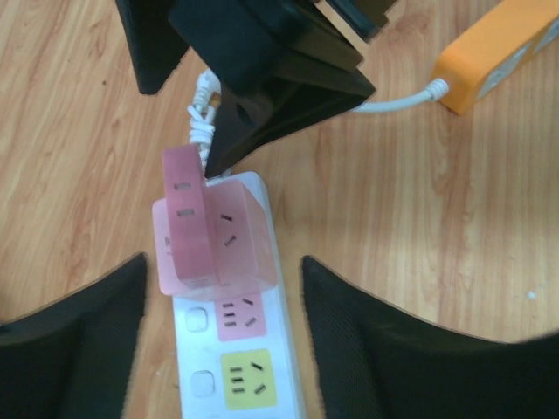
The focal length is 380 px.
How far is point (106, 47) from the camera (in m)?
0.414
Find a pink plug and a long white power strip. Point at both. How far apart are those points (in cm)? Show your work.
Pink plug: pixel (212, 274), depth: about 16.3 cm
Long white power strip: pixel (238, 373), depth: about 24.6 cm
Offset across the image: about 7.9 cm
Depth offset = 24.6 - 16.3 = 8.3 cm
Total distance = sqrt(offset across the image^2 + depth offset^2) = sqrt(7.9^2 + 8.3^2) = 11.5 cm
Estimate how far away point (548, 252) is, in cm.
23.7
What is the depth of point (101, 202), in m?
0.357
